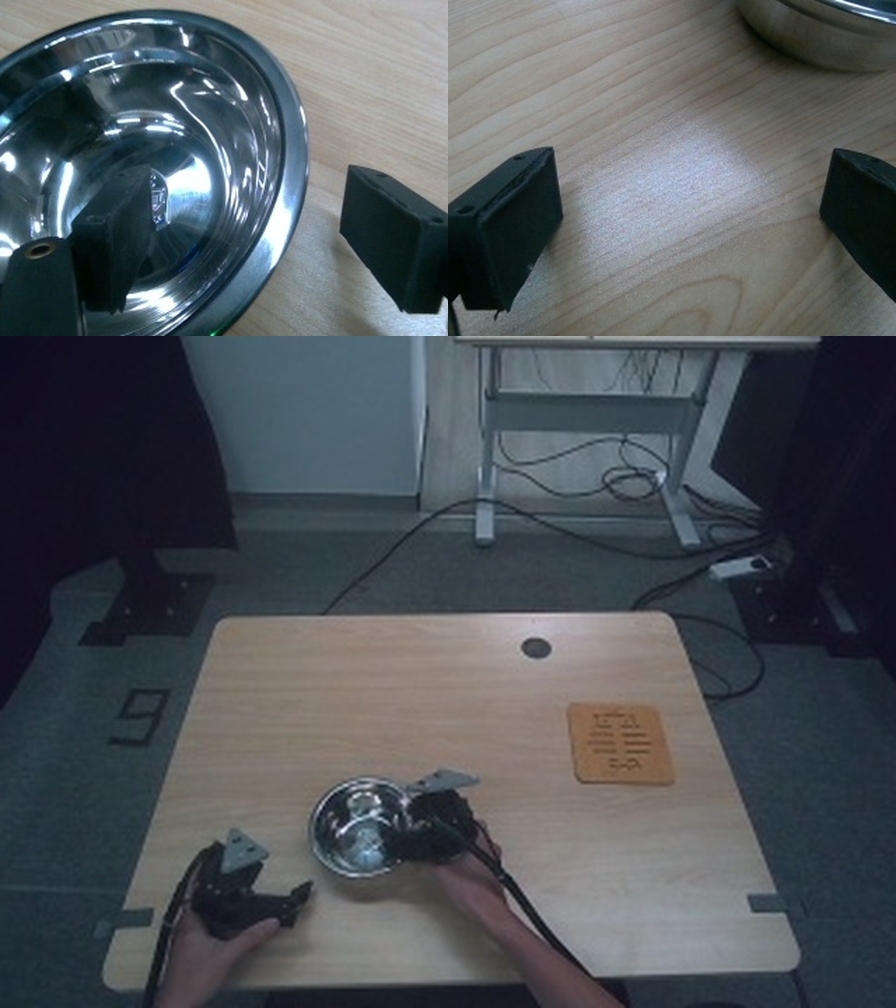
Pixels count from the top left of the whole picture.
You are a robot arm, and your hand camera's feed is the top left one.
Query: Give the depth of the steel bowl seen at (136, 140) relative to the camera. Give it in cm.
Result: approx. 13.2cm
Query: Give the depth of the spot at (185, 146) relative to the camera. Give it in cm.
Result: approx. 12.6cm
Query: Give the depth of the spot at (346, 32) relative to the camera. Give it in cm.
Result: approx. 16.8cm
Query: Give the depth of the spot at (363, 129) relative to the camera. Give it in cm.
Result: approx. 13.5cm
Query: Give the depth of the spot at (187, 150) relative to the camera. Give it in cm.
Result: approx. 12.5cm
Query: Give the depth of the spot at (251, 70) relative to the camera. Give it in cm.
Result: approx. 10.4cm
